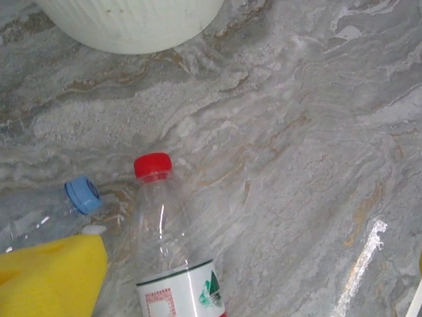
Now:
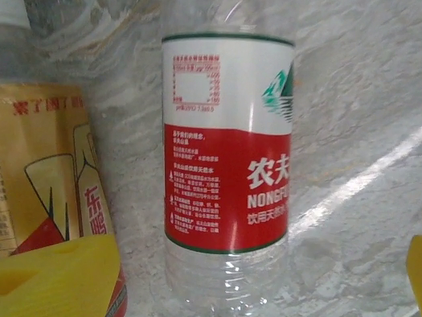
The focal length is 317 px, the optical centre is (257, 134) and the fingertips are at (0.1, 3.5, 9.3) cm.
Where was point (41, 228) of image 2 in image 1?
out of view
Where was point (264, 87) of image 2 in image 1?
[198, 295]
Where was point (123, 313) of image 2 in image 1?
out of view
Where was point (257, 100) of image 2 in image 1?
[197, 304]
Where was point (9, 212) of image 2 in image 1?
out of view
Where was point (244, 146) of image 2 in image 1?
out of view
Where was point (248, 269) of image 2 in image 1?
out of view
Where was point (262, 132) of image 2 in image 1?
out of view
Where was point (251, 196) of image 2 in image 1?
out of view
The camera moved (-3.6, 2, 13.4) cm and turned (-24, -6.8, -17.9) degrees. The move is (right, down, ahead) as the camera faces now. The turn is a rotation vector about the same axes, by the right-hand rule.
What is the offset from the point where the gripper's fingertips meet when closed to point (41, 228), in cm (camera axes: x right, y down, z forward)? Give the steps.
In image 1: out of view, so can't triangulate
Depth ~ 13.4 cm
Right of the camera ~ -9.3 cm
Down from the camera ~ 4.0 cm
From the fingertips = (right, down, depth) - fingertips = (-9.3, 4.0, 13.4) - (0.1, 3.5, 9.3) = (-9.4, 0.5, 4.1) cm
Between the fingers? no
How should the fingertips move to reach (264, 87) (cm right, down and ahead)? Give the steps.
In image 1: (198, 295)
Lens distortion: small
Corrected for the turn = (198, 295) rotated by (24, 6.8, 17.9) degrees = (218, 134)
Parallax in y = 134 - 87 = 47 px
Pixels from centre = 134 - 134 = 0 px
Depth = (focal length * move down - pixels from centre * move ahead) / parallax = (317 * 2 - 0 * 13.4) / 47 = (634 - 0) / 47 = 634 / 47 = 13.5 cm
Right of the camera = (x - centre x) * depth / focal length = (264 - 257) * 13.5 / 317 = 0.3 cm
Down from the camera = (y - centre y) * depth / focal length = (87 - 134) * 13.5 / 317 = -2.0 cm
From the fingertips = (right, down, depth) - fingertips = (0.3, -2.0, 13.5) - (0.1, 3.5, 9.3) = (0.2, -5.5, 4.2) cm
Between the fingers? no
